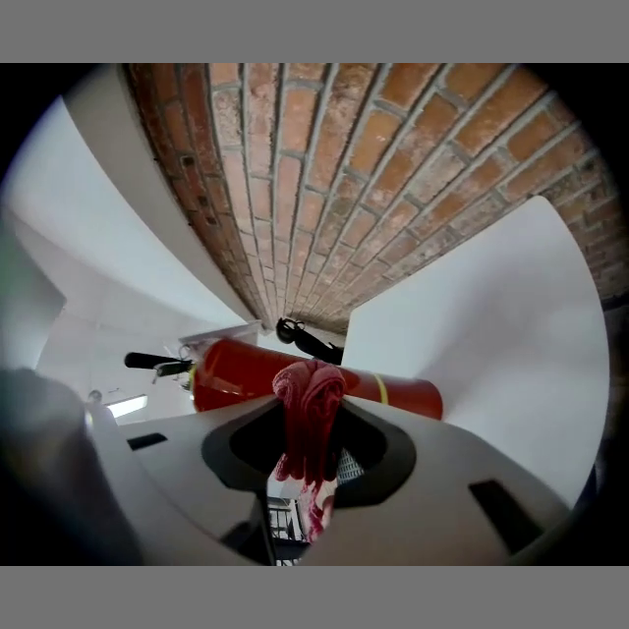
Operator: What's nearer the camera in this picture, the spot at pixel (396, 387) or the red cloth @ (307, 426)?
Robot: The red cloth @ (307, 426).
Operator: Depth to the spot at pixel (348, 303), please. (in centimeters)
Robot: Approximately 72.2cm.
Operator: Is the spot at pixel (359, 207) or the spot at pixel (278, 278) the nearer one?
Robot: The spot at pixel (359, 207).
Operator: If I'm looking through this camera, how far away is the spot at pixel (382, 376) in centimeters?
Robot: Approximately 22.6cm.
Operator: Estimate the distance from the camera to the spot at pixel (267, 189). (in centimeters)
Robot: Approximately 24.7cm.
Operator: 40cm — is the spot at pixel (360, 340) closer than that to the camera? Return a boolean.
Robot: False
